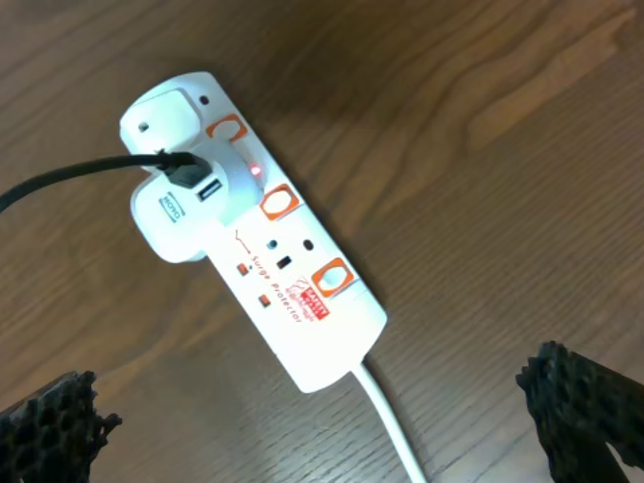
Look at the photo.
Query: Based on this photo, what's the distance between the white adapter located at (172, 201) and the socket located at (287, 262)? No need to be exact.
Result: Around 3 inches.
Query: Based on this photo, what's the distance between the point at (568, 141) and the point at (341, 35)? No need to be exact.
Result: Around 6 inches.
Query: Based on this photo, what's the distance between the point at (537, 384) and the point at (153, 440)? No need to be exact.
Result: Around 10 inches.
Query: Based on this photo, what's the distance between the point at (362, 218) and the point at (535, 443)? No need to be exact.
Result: Around 7 inches.
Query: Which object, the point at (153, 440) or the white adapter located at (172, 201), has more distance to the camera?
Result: The point at (153, 440).
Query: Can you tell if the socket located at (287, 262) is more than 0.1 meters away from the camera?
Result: Yes.
